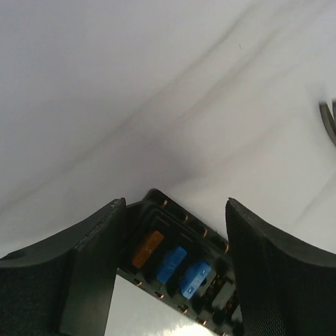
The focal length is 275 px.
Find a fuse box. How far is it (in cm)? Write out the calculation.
Pixel: (176, 262)
Opposite edges: (164, 303), (212, 230)
Size in pixels = sqrt((212 - 164)^2 + (303 - 230)^2) = 87 px
Actual size ≈ 4.9 cm
Distance = focal length * actual size / size in pixels = 275 * 4.9 / 87 = 15.5 cm
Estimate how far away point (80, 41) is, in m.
0.146
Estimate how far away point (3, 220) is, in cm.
14.1
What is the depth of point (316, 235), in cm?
19.3
